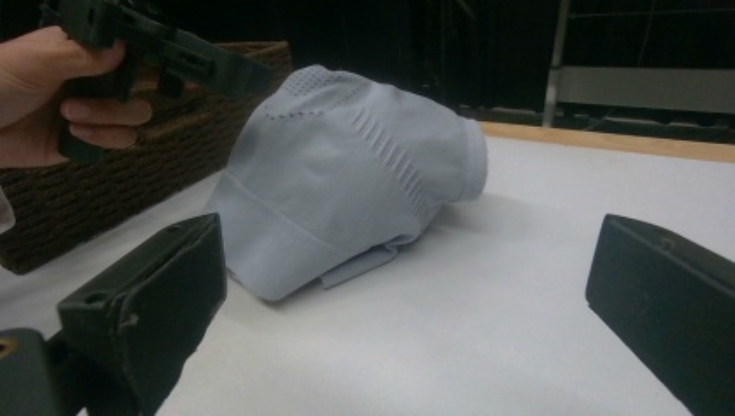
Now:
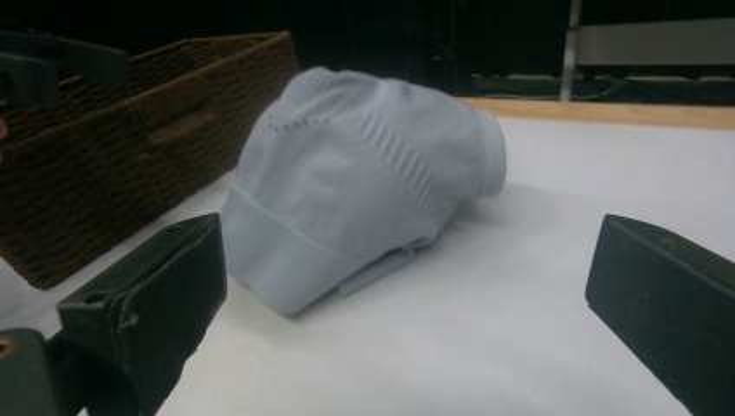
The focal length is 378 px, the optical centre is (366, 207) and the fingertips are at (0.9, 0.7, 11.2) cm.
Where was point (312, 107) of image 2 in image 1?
[308, 100]
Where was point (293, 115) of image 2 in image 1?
[289, 106]
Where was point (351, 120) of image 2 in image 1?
[344, 114]
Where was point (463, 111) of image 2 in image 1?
[449, 116]
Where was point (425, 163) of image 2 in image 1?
[412, 159]
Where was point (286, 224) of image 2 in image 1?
[275, 210]
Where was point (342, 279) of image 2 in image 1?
[326, 270]
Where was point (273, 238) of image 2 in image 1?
[260, 223]
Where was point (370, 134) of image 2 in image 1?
[361, 128]
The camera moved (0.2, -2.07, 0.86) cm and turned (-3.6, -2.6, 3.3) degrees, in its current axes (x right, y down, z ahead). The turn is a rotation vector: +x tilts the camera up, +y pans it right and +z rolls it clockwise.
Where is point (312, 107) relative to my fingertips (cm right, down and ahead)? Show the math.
In image 1: (308, 100)
Lens distortion: small
With the camera's turn undone = (308, 100) rotated by (3.6, 2.6, -3.3) degrees = (318, 78)
Disparity in y = 78 - 107 = -29 px
Pixels from centre = 78 - 207 = -129 px
Depth = (focal length * move down - pixels from centre * move ahead) / disparity = (378 * (-2.07) - (-129) * 0.86) / (-29) = (-782.46 - (-110.94)) / (-29) = -671.52 / (-29) = 23.2 cm
Right of the camera = (x - centre x) * depth / focal length = (312 - 366) * 23.2 / 378 = -3.3 cm
Down from the camera = (y - centre y) * depth / focal length = (107 - 207) * 23.2 / 378 = -6.1 cm
From the fingertips = (right, down, depth) - fingertips = (-3.3, -6.1, 23.2) - (0.9, 0.7, 11.2) = (-4.2, -6.8, 12.0) cm
Between the fingers? no
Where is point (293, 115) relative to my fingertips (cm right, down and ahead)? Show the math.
In image 1: (289, 106)
Lens distortion: small
With the camera's turn undone = (289, 106) rotated by (3.6, 2.6, -3.3) degrees = (299, 85)
Disparity in y = 85 - 115 = -30 px
Pixels from centre = 85 - 207 = -122 px
Depth = (focal length * move down - pixels from centre * move ahead) / disparity = (378 * (-2.07) - (-122) * 0.86) / (-30) = (-782.46 - (-104.92)) / (-30) = -677.54 / (-30) = 22.6 cm
Right of the camera = (x - centre x) * depth / focal length = (293 - 366) * 22.6 / 378 = -4.4 cm
Down from the camera = (y - centre y) * depth / focal length = (115 - 207) * 22.6 / 378 = -5.5 cm
From the fingertips = (right, down, depth) - fingertips = (-4.4, -5.5, 22.6) - (0.9, 0.7, 11.2) = (-5.3, -6.2, 11.4) cm
Between the fingers? no
